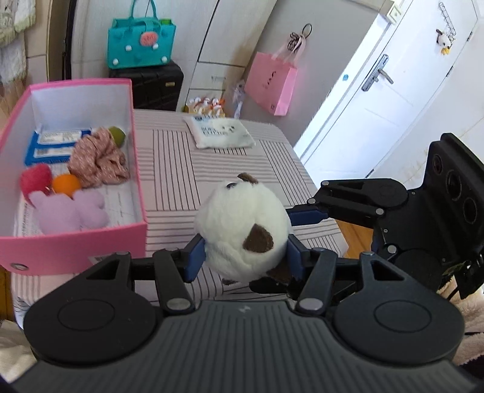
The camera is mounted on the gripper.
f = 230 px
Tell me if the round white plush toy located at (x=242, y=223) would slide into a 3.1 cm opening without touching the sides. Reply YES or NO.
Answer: NO
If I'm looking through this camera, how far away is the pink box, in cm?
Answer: 30.2 cm
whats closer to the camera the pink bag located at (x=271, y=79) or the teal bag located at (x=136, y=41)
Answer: The teal bag
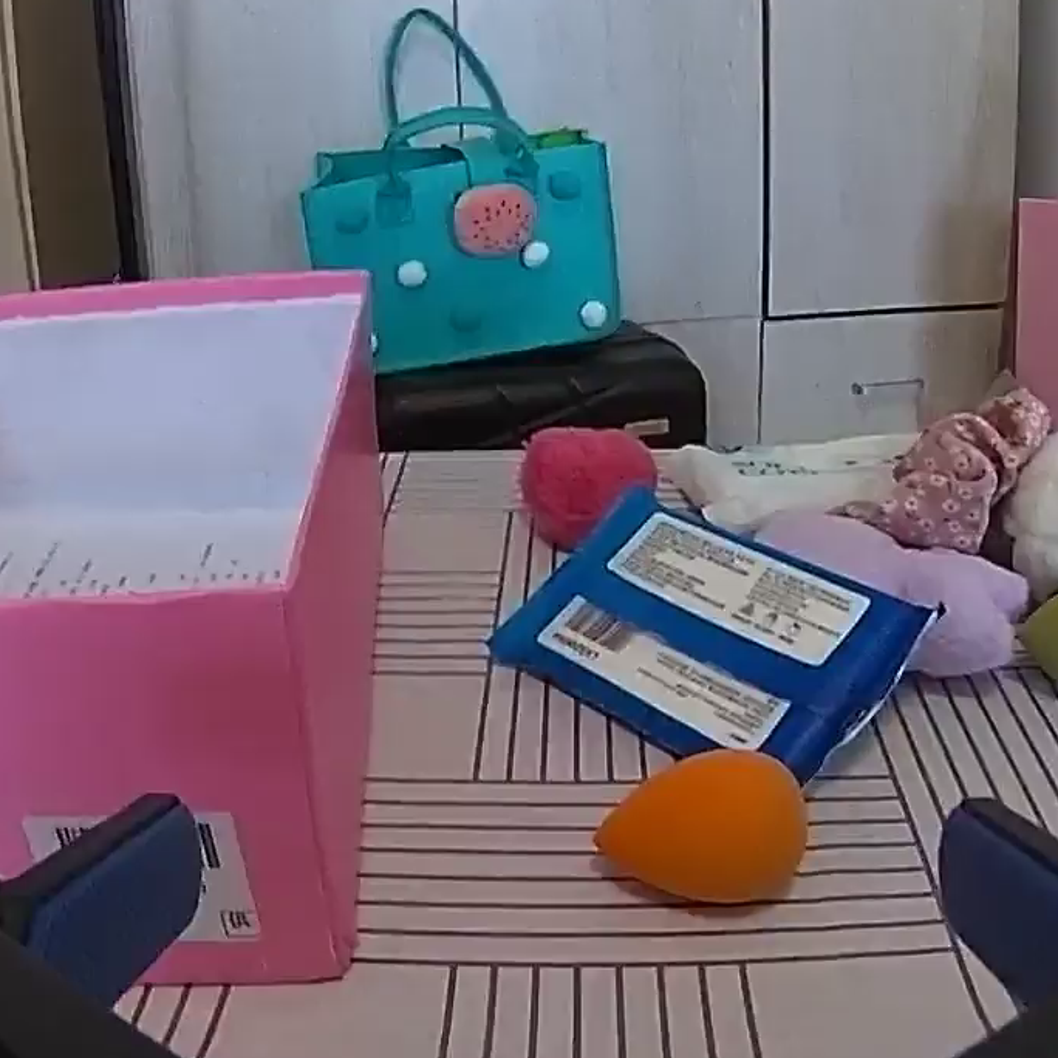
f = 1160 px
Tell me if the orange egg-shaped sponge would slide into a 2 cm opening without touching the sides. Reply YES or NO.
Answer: NO
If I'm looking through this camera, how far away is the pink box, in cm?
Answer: 46.1 cm
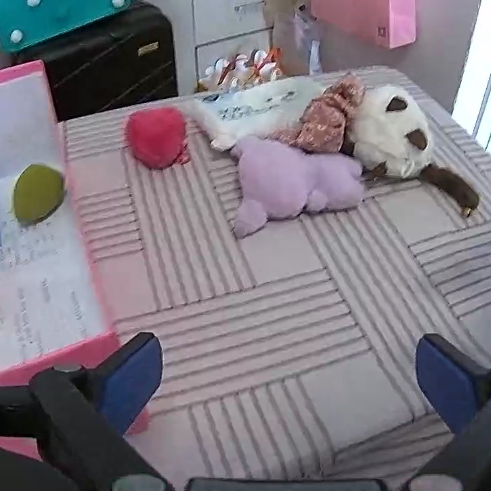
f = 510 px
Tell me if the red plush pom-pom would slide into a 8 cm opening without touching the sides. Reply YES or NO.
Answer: YES
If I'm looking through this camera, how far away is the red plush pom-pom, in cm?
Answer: 43.2 cm
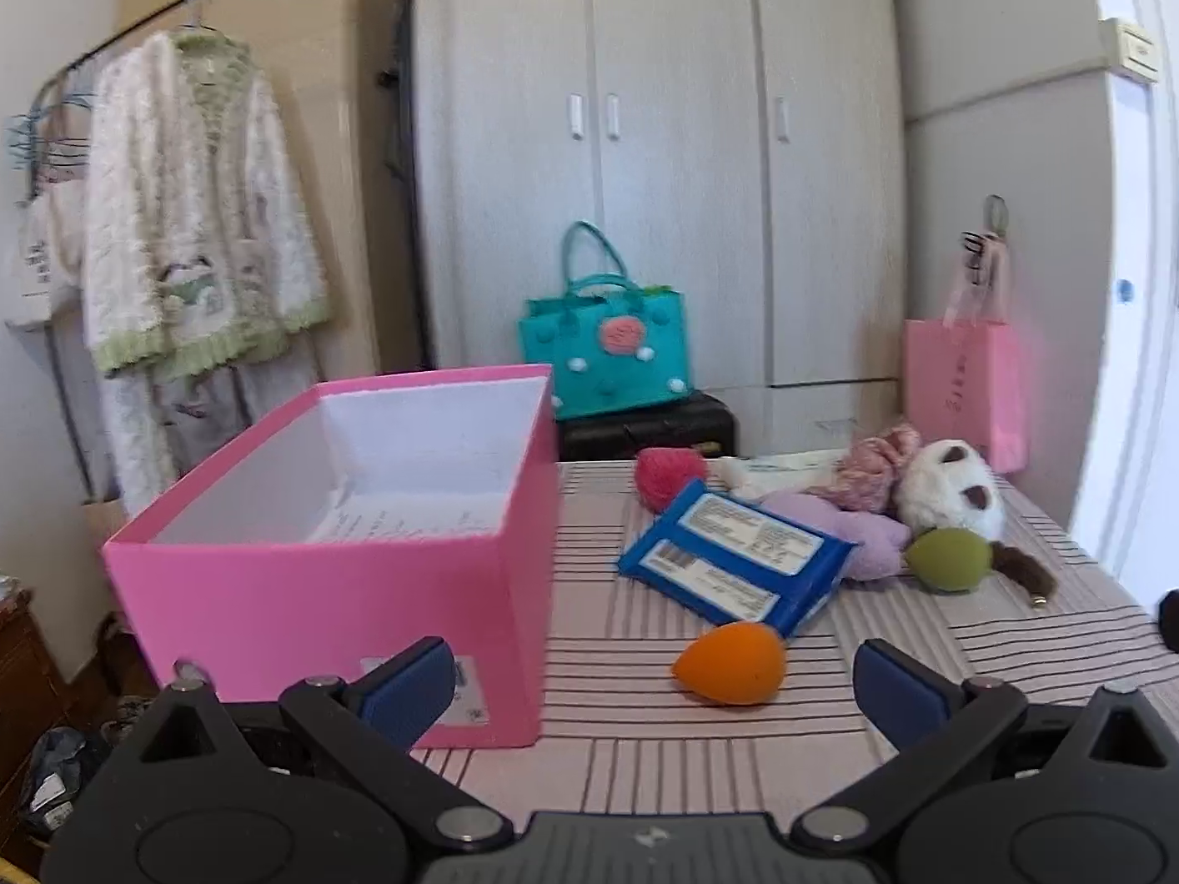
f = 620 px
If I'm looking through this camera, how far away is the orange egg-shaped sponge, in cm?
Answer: 27.4 cm
